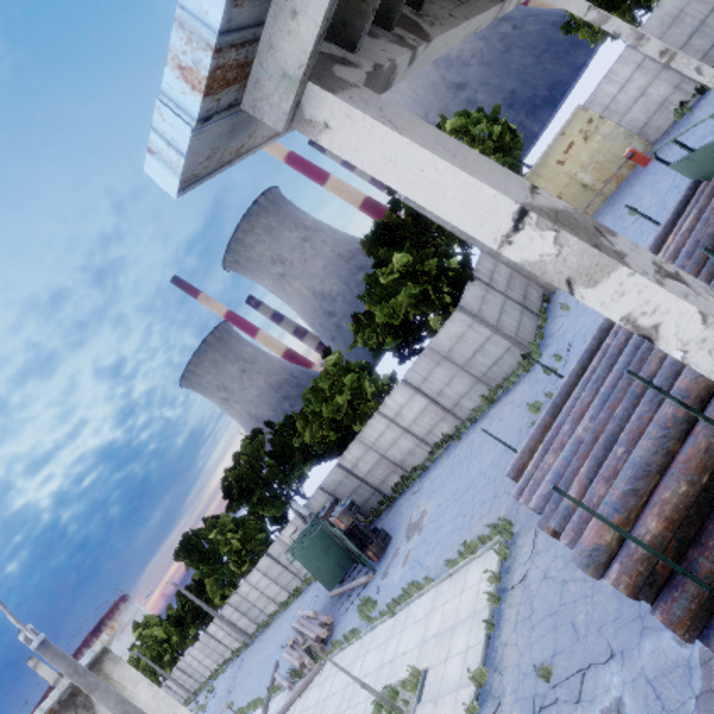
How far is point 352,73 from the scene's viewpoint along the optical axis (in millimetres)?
3280

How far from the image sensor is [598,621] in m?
11.4

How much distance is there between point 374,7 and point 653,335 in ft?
8.66

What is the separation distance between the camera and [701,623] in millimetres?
6262

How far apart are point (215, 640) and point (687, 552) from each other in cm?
6028

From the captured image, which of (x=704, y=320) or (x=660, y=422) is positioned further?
(x=660, y=422)

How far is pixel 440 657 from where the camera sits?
16488 millimetres

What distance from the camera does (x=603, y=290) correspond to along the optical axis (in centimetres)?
309

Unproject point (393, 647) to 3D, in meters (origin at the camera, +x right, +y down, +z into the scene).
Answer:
(1.14, 9.83, 20.09)

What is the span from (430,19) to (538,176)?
25.2 metres

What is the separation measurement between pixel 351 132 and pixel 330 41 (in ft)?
3.34

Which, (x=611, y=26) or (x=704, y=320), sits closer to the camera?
(x=704, y=320)

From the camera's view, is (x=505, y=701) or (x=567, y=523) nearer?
(x=567, y=523)

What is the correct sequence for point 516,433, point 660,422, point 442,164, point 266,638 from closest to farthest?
1. point 442,164
2. point 660,422
3. point 516,433
4. point 266,638

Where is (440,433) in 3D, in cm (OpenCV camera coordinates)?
(422, 380, 2928)

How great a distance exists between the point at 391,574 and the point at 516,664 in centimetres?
1237

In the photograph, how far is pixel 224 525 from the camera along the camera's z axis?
4914cm

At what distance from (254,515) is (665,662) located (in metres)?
47.9

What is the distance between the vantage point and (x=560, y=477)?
302 inches

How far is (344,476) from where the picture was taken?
3412cm

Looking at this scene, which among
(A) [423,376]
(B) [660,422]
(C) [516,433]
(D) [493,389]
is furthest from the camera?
(A) [423,376]

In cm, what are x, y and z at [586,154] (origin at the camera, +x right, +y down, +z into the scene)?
(1117, -1005, 2675)

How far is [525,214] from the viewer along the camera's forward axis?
2976 mm
